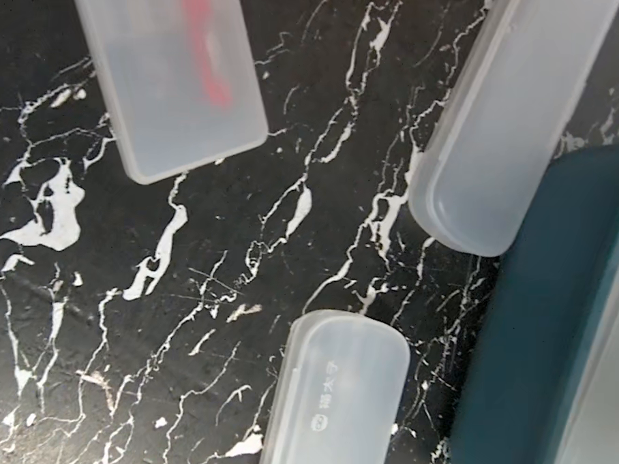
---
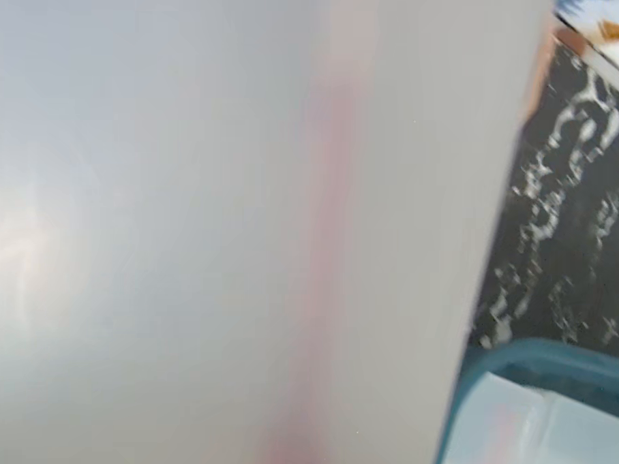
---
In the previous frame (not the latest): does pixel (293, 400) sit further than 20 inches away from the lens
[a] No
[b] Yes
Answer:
a
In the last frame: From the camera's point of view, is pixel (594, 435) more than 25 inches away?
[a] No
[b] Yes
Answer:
a
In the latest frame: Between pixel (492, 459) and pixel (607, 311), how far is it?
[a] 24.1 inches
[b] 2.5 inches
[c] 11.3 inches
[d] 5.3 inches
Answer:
d
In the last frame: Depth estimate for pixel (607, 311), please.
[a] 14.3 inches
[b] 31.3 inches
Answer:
a
